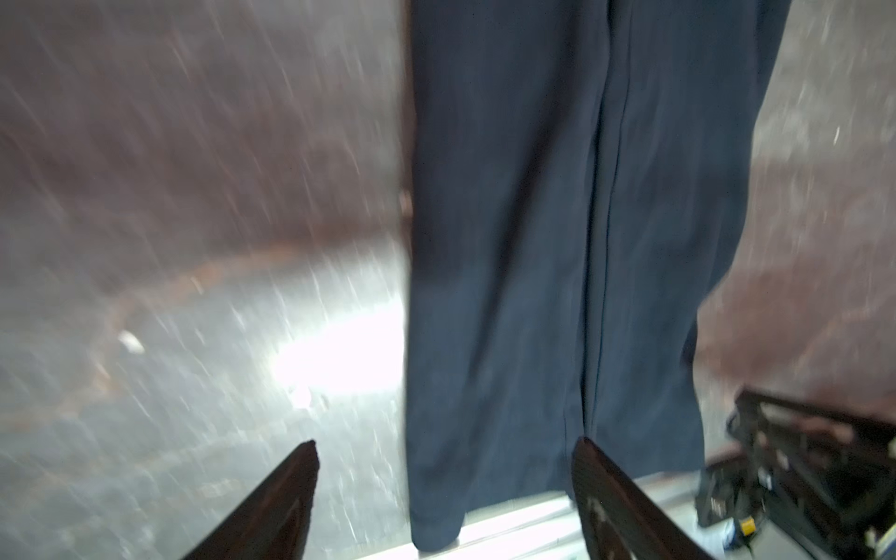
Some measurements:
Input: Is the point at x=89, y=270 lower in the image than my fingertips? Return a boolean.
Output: false
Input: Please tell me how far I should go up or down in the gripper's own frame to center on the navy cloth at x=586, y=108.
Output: up: 8.8 cm
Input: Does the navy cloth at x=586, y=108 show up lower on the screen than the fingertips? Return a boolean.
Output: false
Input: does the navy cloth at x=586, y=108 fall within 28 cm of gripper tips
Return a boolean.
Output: true
